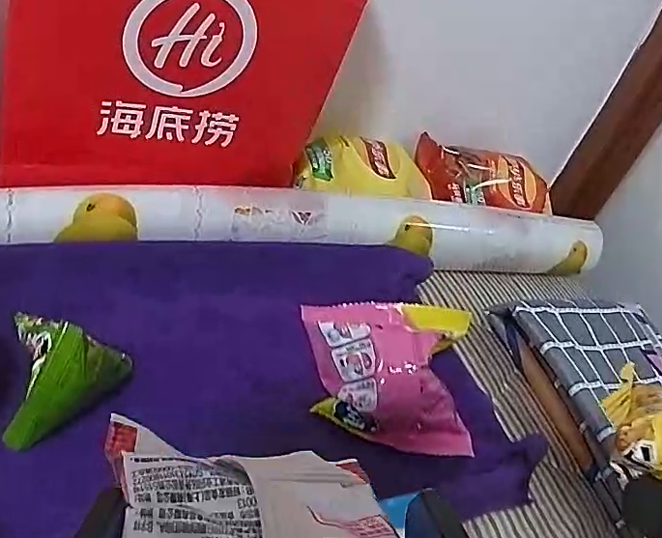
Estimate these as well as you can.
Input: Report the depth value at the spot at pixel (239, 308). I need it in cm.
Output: It's 39 centimetres away.
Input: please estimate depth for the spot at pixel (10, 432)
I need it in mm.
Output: About 250 millimetres from the camera.
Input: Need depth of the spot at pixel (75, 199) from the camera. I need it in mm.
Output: Close to 335 millimetres.
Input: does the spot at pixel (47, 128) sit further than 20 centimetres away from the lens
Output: yes
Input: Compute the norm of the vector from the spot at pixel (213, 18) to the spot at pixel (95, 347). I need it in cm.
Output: I'd say 21 centimetres.
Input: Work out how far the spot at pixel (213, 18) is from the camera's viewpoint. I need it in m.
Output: Maybe 0.34 metres.
